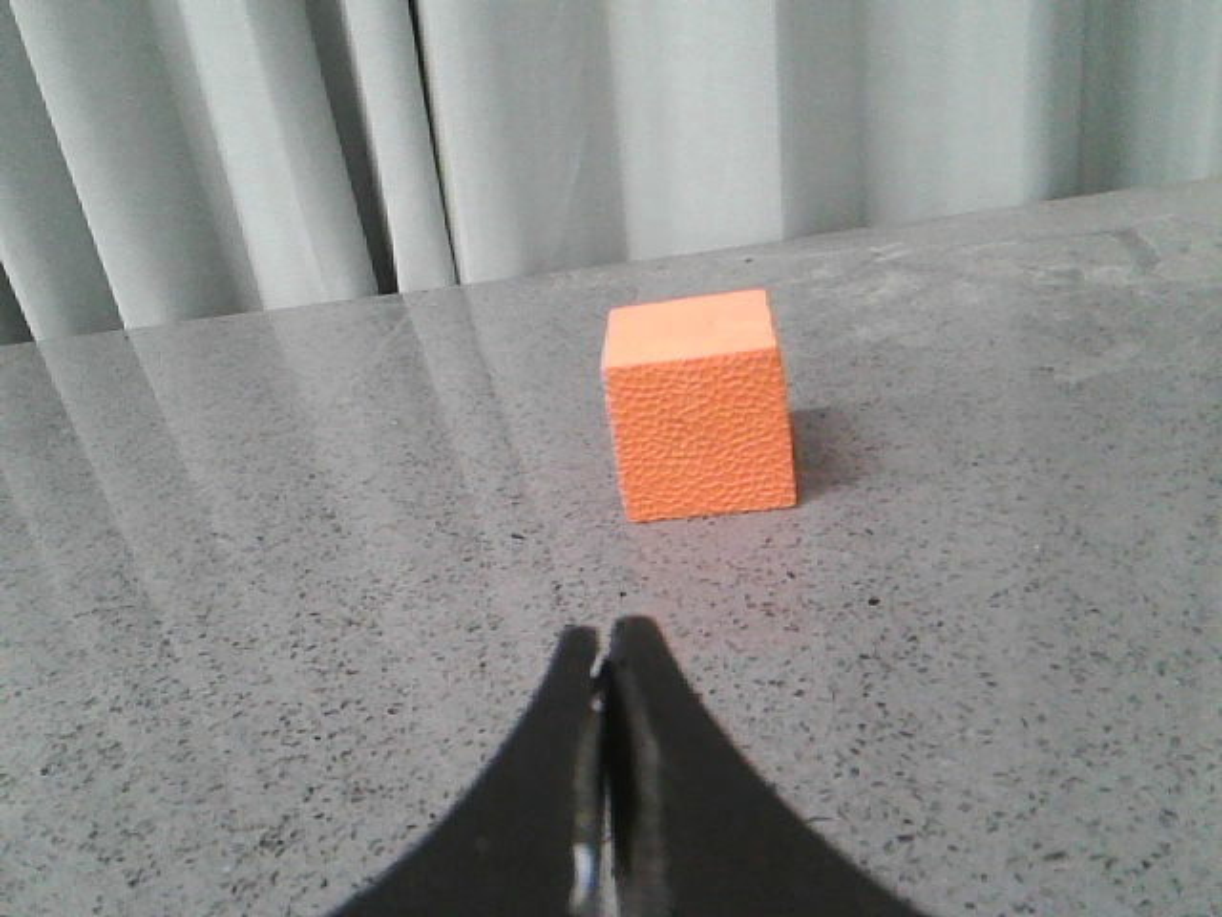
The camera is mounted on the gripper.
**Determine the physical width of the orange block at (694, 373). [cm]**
5.7 centimeters.

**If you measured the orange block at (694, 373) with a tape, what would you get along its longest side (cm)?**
8.2 centimeters.

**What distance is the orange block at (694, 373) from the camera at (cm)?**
30.3 centimeters.

